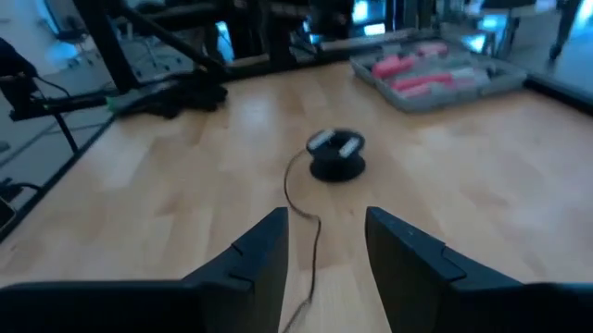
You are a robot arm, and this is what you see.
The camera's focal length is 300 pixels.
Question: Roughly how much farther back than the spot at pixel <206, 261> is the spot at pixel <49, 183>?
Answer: 136 millimeters

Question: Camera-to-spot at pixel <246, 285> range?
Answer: 56 millimeters

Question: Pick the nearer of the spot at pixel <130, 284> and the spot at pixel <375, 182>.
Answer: The spot at pixel <130, 284>

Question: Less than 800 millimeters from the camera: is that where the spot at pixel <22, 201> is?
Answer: Yep

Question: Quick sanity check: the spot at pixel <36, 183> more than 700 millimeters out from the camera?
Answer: Nope

